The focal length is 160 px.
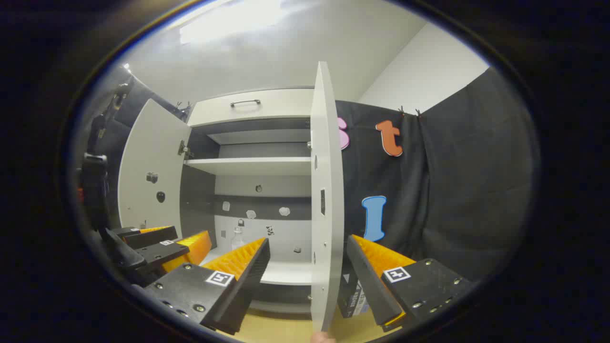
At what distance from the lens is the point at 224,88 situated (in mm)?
1484

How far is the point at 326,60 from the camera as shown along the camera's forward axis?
4.144ft

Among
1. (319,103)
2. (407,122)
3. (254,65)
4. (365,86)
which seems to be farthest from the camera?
(365,86)

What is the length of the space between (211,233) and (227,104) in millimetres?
688

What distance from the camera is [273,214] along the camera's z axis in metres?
0.70

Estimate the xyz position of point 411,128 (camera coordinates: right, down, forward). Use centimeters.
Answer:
(69.3, -34.7, 78.5)

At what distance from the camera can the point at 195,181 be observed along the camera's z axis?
1.712 ft

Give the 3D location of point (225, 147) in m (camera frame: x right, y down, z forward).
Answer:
(-0.428, -0.162, 0.712)

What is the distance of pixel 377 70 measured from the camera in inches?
52.05

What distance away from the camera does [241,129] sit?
529mm

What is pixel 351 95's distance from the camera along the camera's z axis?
190.1cm

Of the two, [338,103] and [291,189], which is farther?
[338,103]

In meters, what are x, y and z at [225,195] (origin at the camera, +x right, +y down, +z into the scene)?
(-0.414, 0.120, 0.693)

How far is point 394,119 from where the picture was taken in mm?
847

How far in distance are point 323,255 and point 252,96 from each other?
0.60 m

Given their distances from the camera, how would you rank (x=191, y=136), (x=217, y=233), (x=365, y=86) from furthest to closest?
(x=365, y=86) → (x=217, y=233) → (x=191, y=136)

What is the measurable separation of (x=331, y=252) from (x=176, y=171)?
21.67 inches

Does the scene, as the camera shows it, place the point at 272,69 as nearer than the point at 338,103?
No

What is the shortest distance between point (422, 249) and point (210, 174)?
1.22 metres

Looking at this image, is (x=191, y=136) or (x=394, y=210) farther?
(x=394, y=210)

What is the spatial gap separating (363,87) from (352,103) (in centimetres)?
127.1

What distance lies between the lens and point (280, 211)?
707mm

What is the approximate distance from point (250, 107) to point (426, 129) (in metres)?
1.01
